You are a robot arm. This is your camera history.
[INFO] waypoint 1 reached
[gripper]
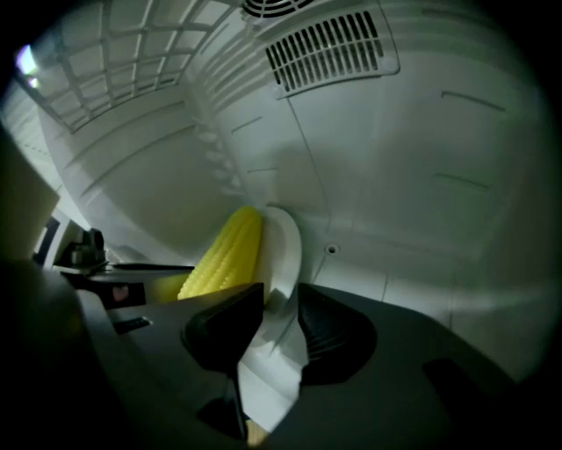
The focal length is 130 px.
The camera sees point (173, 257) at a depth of 0.161 meters.
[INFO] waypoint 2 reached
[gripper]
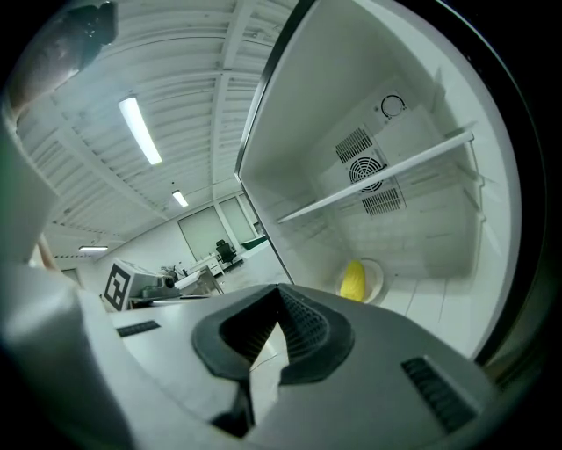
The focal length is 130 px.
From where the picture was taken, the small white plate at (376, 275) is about 0.302 meters away.
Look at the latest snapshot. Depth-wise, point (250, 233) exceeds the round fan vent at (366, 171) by 4.541 meters.
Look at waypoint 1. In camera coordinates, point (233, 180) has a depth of 0.209 meters.
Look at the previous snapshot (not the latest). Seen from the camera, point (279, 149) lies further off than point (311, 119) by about 0.038 meters.
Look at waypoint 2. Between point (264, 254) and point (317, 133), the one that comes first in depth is point (317, 133).
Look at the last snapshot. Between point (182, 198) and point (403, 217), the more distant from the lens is point (182, 198).
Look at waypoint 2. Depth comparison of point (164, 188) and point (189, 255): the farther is point (189, 255).
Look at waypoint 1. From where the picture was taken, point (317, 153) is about 0.113 meters away.
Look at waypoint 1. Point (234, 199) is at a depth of 0.225 meters.
